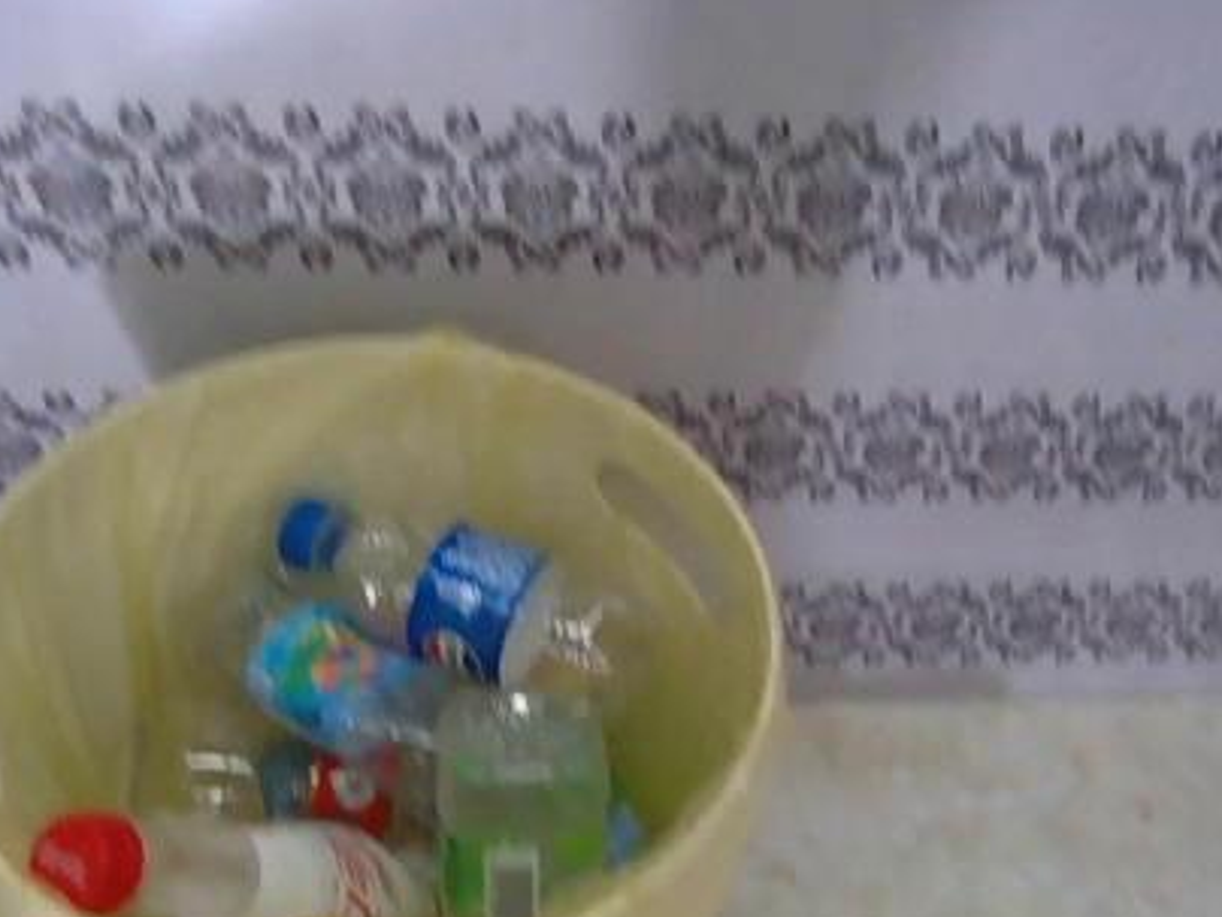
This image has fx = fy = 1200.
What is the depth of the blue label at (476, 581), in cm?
46.3
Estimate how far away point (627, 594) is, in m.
0.486
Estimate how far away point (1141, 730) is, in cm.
73.2
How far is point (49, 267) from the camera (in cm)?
47.8
